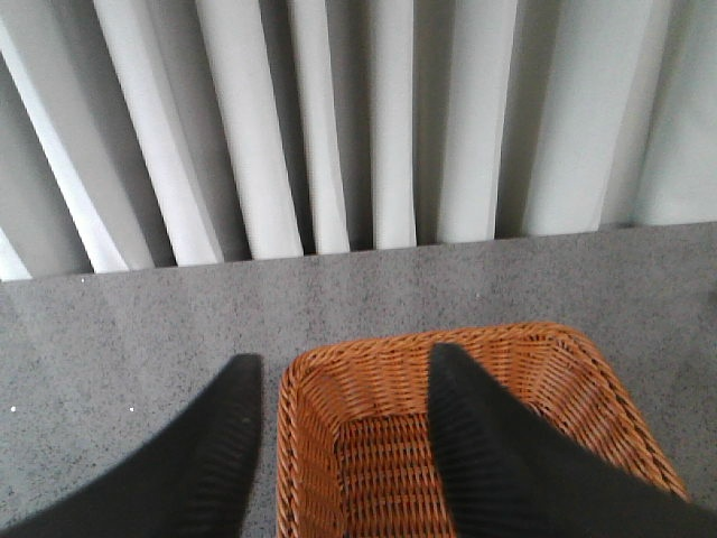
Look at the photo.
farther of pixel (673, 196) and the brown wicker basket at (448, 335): pixel (673, 196)
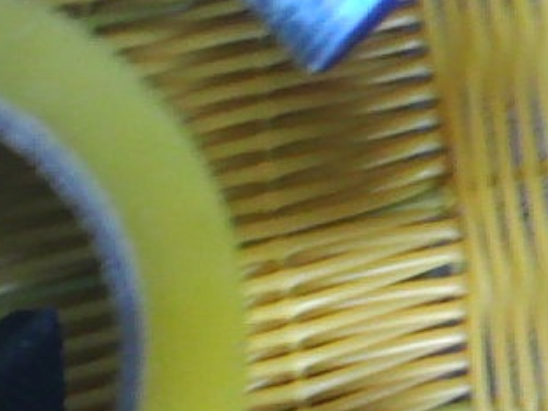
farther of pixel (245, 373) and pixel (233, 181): pixel (233, 181)
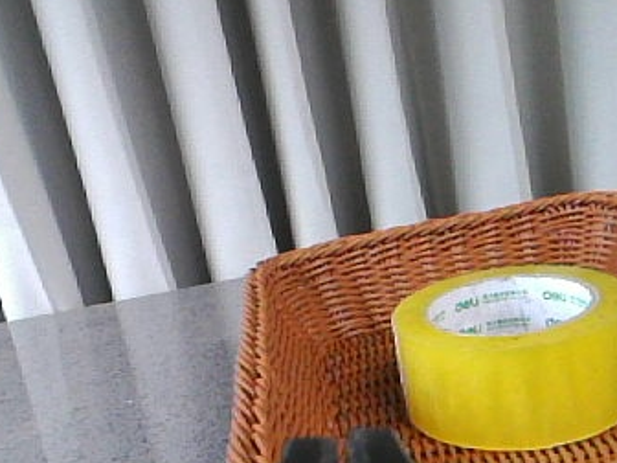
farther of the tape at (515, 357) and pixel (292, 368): pixel (292, 368)
